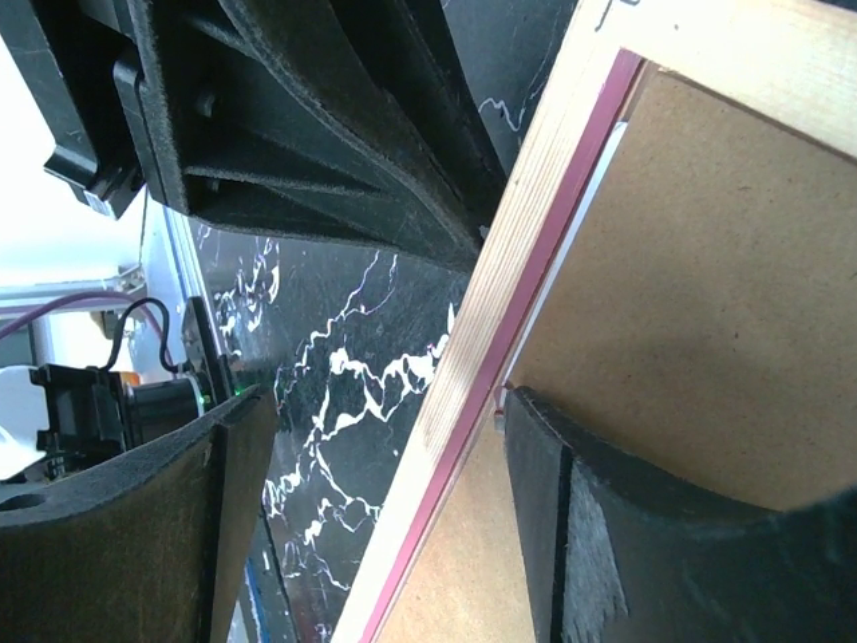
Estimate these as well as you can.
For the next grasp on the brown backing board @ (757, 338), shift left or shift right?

I'm going with right.

